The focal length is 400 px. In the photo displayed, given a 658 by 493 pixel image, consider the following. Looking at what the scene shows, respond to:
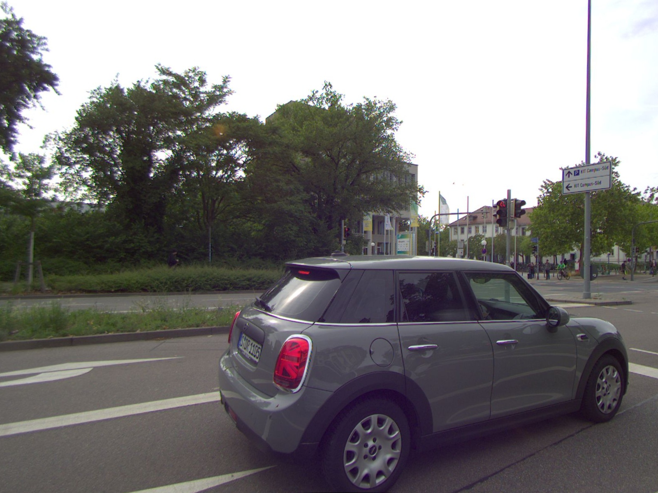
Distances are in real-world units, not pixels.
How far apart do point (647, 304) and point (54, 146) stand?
27040 millimetres

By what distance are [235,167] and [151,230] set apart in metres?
7.04

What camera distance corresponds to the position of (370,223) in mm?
79419

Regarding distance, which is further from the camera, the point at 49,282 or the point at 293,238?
the point at 293,238

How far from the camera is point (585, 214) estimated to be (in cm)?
3949

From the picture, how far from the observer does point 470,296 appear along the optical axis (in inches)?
118

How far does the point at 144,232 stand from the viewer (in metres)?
24.2

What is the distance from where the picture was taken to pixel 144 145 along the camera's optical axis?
79.5 feet

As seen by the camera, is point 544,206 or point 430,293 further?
point 544,206

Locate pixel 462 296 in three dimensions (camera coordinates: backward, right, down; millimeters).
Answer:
(-2993, 1008, 360)

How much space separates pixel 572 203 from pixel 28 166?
46.3 m

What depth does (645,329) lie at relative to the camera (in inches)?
307

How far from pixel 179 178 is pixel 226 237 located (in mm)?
4807

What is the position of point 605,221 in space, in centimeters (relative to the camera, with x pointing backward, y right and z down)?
(-4099, 2895, -248)

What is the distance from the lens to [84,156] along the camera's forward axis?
73.5 ft

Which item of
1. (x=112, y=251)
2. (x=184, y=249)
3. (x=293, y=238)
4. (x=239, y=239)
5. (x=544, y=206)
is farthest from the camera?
(x=544, y=206)

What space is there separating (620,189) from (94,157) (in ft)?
143

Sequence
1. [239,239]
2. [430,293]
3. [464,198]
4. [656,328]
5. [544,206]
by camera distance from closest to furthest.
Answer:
[430,293] < [656,328] < [239,239] < [544,206] < [464,198]

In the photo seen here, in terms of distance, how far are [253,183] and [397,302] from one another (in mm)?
30244

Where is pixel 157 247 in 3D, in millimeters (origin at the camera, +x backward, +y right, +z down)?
(-24504, -10121, 52)

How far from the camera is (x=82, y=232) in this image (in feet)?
70.8

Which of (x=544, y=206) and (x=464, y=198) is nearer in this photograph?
(x=544, y=206)

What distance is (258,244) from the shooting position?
27843 millimetres
